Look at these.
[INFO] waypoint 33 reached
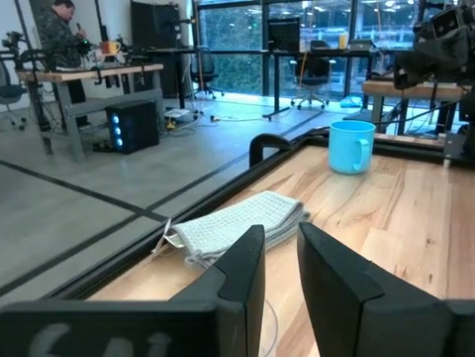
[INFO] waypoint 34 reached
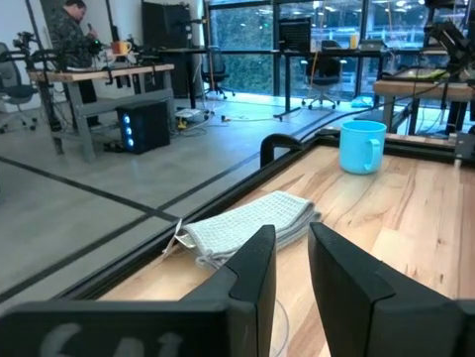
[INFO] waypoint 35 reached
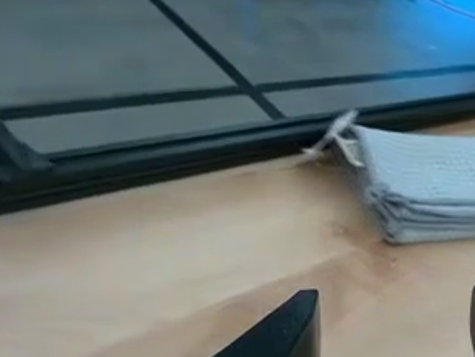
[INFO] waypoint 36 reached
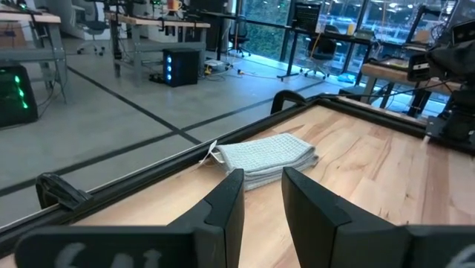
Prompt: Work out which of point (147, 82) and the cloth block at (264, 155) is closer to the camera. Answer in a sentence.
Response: The cloth block at (264, 155) sits closer.

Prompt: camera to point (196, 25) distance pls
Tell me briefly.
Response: 131.6 inches.

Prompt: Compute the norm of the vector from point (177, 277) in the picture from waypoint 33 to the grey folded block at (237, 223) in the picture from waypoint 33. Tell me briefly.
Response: Approximately 4.2 inches.

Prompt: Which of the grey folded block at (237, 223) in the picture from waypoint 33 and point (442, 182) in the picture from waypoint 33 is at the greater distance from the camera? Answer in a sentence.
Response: Point (442, 182) in the picture from waypoint 33 is the farther one.

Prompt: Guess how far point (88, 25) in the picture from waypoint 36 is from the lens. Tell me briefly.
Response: 166.6 inches, roughly.

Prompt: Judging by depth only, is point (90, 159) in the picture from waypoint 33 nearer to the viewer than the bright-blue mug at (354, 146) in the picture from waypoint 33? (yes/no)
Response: no

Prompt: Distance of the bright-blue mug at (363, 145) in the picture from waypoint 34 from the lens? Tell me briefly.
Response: Looks like 22.9 inches.

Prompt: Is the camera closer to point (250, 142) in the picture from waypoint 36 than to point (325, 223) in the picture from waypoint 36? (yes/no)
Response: no

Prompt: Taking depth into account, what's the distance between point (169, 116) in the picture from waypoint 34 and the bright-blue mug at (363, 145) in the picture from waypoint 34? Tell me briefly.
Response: Best guess: 137.8 inches.

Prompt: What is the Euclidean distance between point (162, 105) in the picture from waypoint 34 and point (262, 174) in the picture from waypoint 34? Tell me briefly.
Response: Estimated: 126.7 inches.

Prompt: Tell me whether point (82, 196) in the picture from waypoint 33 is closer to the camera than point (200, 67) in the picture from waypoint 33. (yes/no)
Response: yes

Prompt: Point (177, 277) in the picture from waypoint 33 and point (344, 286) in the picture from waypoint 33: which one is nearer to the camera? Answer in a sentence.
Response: Point (344, 286) in the picture from waypoint 33 is closest.

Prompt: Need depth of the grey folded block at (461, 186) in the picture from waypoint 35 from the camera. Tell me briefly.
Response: About 14.5 inches from the camera.

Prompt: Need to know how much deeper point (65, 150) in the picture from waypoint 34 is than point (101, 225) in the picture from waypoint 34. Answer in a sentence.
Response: Point (65, 150) in the picture from waypoint 34 is 61.8 inches farther back.

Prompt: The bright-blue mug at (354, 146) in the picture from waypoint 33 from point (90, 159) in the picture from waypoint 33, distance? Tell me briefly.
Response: Roughly 130.9 inches in a straight line.

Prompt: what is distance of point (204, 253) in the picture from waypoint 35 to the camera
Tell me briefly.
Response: Depth: 11.5 inches.

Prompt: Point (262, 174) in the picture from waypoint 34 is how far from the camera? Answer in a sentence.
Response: I'd say 23.9 inches.

